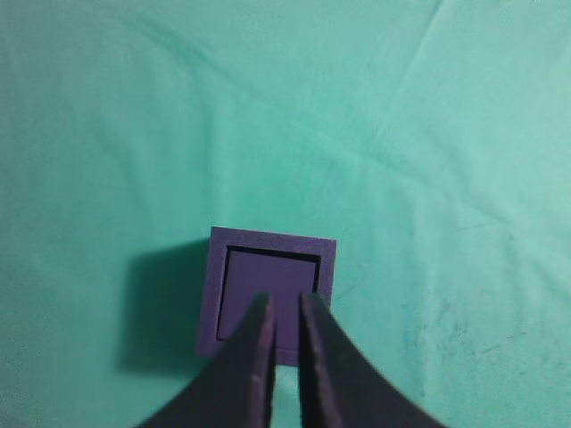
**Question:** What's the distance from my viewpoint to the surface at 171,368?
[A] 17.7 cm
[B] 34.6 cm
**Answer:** B

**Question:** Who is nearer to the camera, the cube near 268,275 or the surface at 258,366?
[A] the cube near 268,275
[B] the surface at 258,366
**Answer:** B

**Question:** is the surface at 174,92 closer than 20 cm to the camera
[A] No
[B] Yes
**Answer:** A

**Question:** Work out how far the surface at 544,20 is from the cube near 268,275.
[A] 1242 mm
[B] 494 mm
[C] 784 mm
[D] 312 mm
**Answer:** D

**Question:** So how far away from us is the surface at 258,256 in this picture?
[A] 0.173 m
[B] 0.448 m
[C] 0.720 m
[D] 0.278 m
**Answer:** D

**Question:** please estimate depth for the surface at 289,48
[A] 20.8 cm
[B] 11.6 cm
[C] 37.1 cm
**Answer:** C

